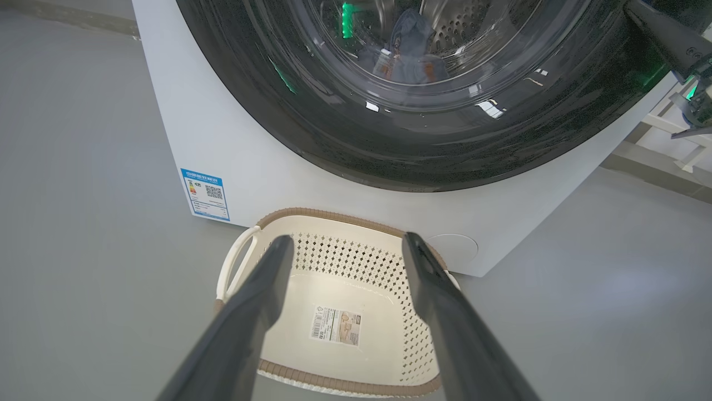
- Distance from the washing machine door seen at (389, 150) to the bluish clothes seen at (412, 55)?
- Approximately 0.106 m
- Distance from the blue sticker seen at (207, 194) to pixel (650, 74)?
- Approximately 0.557 m
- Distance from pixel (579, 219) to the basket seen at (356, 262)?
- Approximately 0.752 m
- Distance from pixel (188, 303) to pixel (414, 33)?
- Approximately 0.472 m
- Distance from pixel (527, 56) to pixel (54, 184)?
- Approximately 0.761 m
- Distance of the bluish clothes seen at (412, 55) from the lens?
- Approximately 0.296 m
